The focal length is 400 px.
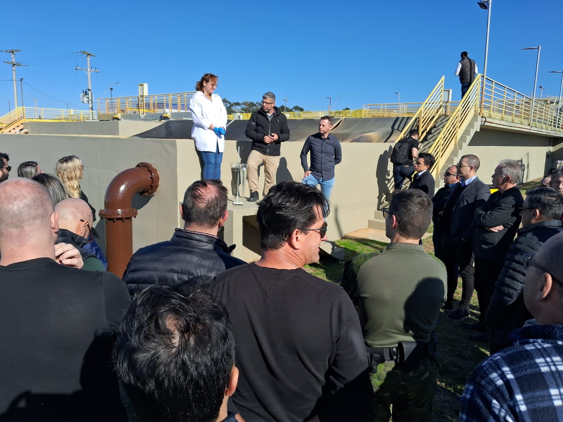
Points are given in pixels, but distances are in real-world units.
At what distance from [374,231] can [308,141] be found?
10.8ft

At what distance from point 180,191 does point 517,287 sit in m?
4.36

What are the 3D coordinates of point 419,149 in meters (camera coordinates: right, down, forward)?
(3.88, -1.73, 11.20)

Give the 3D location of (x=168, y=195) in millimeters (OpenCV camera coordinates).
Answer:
(-1672, -227, 5891)

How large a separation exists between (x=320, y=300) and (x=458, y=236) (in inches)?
149

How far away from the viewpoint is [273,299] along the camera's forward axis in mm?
1554

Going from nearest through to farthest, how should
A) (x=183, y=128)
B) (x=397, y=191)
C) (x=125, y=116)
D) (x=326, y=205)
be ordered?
1. (x=326, y=205)
2. (x=397, y=191)
3. (x=183, y=128)
4. (x=125, y=116)

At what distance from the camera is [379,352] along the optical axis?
2225 millimetres

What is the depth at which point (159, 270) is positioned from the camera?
7.68 ft

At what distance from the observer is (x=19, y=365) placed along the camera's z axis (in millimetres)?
1519

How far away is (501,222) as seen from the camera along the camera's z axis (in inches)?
160

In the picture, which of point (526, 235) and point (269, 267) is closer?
point (269, 267)

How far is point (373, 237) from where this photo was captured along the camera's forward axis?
866cm

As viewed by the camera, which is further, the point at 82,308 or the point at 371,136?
the point at 371,136

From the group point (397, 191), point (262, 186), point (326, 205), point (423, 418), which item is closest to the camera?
point (326, 205)

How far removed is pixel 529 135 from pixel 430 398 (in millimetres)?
22668

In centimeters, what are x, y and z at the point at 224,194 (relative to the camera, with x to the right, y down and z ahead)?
(-37, -11, 262)

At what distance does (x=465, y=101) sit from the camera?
40.9ft

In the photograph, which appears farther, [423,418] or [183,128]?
[183,128]

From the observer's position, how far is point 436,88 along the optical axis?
1279cm

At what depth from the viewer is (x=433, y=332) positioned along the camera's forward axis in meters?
2.39

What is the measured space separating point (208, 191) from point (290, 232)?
1011 millimetres

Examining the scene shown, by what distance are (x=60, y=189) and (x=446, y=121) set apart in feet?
38.0
